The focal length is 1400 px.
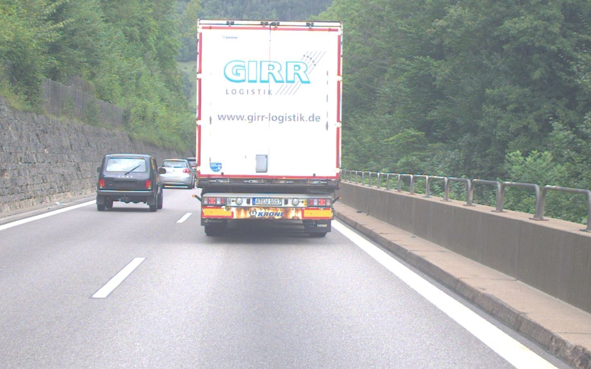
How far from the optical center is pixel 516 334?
1226cm

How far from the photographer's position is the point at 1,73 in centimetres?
3777

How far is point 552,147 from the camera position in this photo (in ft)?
150

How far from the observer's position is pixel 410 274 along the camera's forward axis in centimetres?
1855

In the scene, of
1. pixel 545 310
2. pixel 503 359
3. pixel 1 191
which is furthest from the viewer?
pixel 1 191

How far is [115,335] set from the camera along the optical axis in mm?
11880

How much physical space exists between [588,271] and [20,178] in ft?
83.8

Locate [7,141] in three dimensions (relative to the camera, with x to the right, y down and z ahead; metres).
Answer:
(-7.48, -1.13, 36.33)

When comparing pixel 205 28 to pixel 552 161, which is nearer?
pixel 205 28

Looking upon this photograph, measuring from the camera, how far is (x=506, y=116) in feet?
155

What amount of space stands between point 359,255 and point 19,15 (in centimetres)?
2425

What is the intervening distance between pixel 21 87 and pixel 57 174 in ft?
9.96

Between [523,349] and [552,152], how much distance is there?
35.1 m

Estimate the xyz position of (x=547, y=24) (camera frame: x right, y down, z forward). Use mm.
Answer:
(8141, -5143, 45268)

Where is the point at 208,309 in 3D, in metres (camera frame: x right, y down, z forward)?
(-0.87, 1.24, 13.87)

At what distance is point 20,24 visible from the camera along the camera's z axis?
41.9m

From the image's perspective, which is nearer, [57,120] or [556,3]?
[57,120]

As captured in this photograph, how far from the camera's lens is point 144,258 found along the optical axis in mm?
20615

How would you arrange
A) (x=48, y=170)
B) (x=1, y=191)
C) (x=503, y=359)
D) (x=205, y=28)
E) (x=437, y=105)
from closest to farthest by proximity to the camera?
(x=503, y=359)
(x=205, y=28)
(x=1, y=191)
(x=48, y=170)
(x=437, y=105)

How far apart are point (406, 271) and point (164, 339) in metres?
7.85

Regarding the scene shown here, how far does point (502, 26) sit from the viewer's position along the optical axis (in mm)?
51568

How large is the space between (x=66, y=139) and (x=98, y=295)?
3267cm

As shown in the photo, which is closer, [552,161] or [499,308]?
[499,308]
